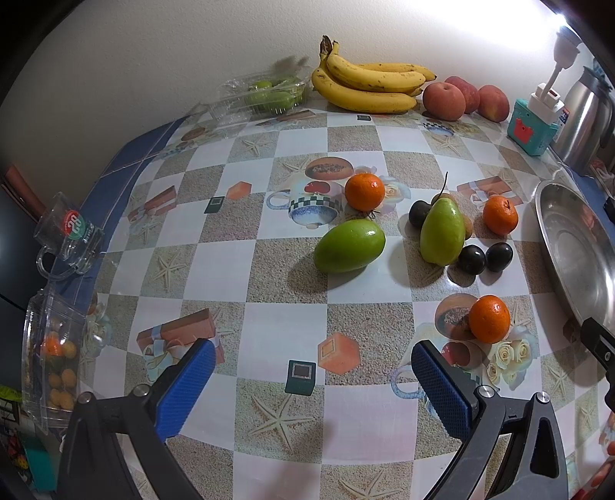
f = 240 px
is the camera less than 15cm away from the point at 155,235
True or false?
false
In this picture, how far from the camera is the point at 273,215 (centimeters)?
22.6cm
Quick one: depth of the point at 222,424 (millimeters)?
144mm
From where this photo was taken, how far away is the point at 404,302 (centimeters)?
17.2cm
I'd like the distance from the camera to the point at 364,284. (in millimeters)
183mm
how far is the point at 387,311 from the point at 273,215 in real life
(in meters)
0.139m
